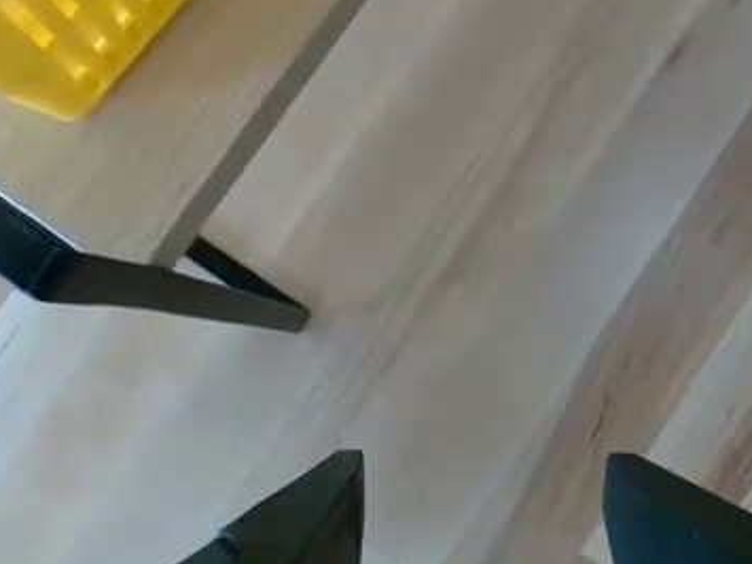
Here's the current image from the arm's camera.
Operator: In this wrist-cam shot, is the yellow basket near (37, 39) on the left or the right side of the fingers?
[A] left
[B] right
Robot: A
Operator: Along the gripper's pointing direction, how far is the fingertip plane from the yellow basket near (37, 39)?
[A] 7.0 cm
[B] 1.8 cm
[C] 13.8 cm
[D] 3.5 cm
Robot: D
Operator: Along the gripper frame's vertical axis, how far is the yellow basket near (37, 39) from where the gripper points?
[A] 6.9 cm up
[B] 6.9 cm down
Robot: A
